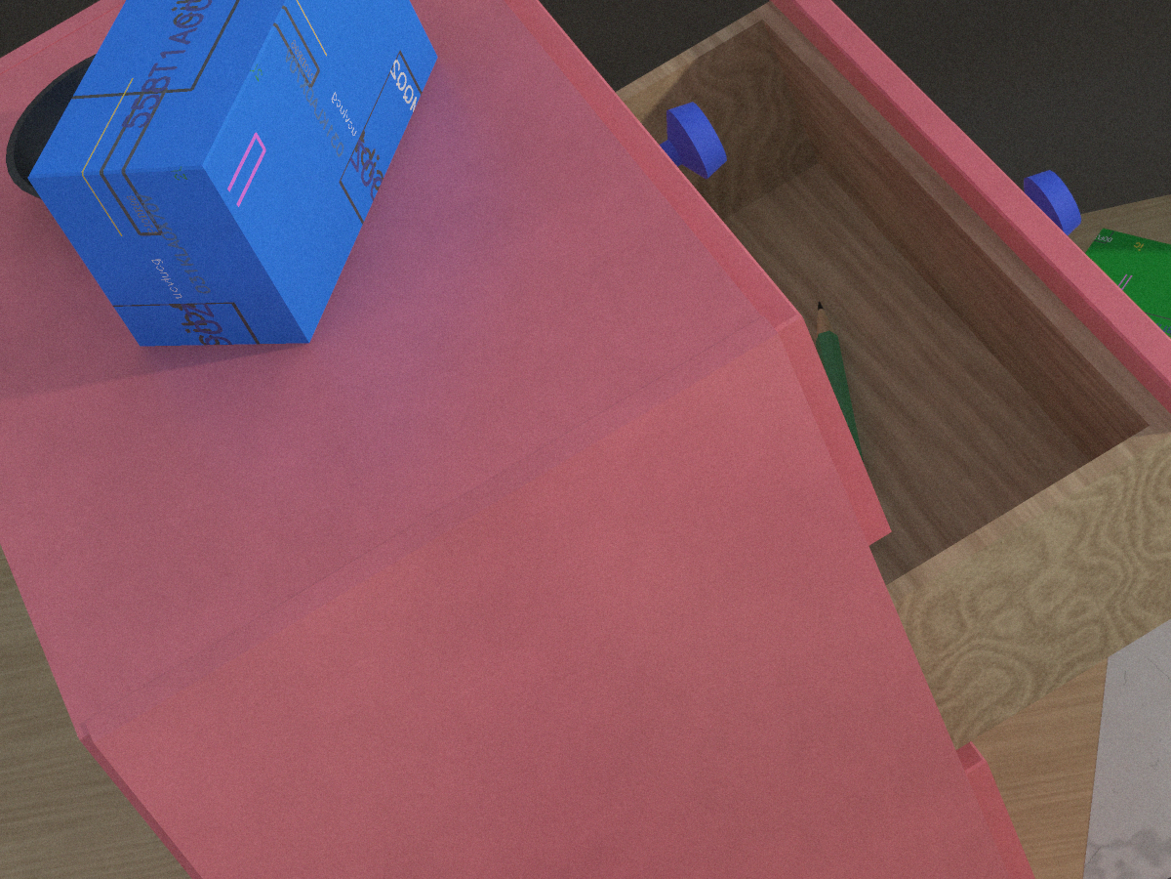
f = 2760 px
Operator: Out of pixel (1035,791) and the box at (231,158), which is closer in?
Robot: The box at (231,158)
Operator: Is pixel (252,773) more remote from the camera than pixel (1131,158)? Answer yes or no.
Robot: No
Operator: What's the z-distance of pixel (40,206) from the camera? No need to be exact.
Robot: 0.96 meters
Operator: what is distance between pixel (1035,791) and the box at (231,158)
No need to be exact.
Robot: 0.57 meters
